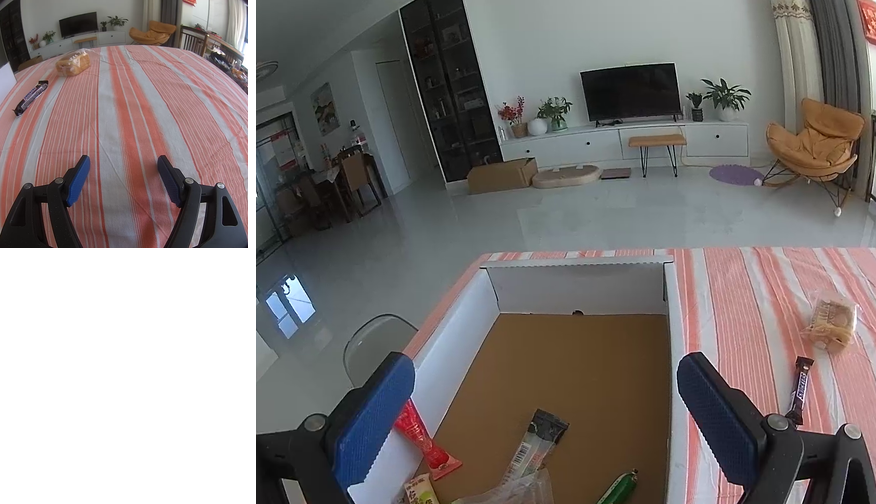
(1) Depth to the slim dark-topped pack at (542, 442), please. (in m) Answer in a sentence.
Solution: It's 0.31 meters away.
(2) Kindly provide the distance between the spot at (710, 199) and the slim dark-topped pack at (542, 442). (in m) Answer in a sentence.
Solution: I'd say 2.08 meters.
(3) Does the spot at (553, 2) appear closer to the camera than the red pack at (425, 444) in this picture?
Solution: No.
(4) hey which is further back, the spot at (630, 95) or the spot at (710, 199)
Answer in a sentence.
Solution: That's the spot at (630, 95).
(5) what's the real distance the spot at (630, 95) to the red pack at (425, 444)
(in m) Tell me briefly.
Solution: roughly 2.92 meters
